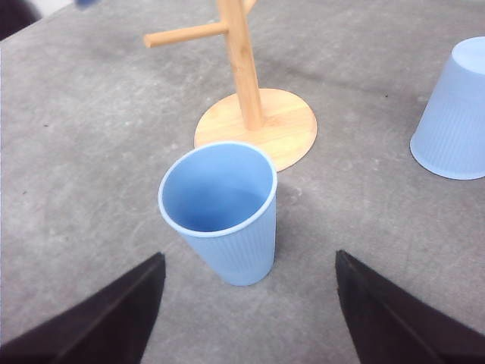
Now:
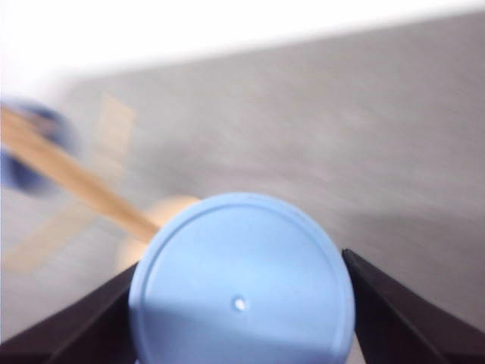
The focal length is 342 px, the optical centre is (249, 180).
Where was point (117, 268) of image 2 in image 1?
[179, 128]
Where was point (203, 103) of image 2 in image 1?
[288, 15]
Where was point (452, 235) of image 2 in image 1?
out of view
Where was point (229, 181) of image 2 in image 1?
[313, 83]
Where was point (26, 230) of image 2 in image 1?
[68, 77]
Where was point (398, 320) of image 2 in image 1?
on the gripper
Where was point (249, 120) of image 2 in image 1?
[340, 39]
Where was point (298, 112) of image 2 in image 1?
[396, 44]
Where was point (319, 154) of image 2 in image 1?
[416, 80]
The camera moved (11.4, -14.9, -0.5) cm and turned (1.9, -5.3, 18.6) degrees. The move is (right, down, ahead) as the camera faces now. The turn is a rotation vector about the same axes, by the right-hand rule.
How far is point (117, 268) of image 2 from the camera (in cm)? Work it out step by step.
Match in image 1: (179, 128)
Lens distortion: small
Without the rotation = (179, 128) rotated by (-1.9, 5.3, -18.6) degrees = (200, 160)
Shift in y = 160 - 268 = -108 px
Pixels from centre = 160 - 180 = -20 px
Depth = (focal length × move down - pixels from centre × move ahead) / shift = (342 × (-14.9) - (-20) × (-0.5)) / (-108) = (-5095.8 - 10) / (-108) = -5105.8 / (-108) = 47.3 cm
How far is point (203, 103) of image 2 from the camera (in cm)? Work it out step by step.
Match in image 1: (288, 15)
Lens distortion: small
Without the rotation = (288, 15) rotated by (-1.9, 5.3, -18.6) degrees = (266, 19)
Shift in y = 19 - 103 = -84 px
Pixels from centre = 19 - 180 = -161 px
Depth = (focal length × move down - pixels from centre × move ahead) / shift = (342 × (-14.9) - (-161) × (-0.5)) / (-84) = (-5095.8 - 80.5) / (-84) = -5176.3 / (-84) = 61.6 cm
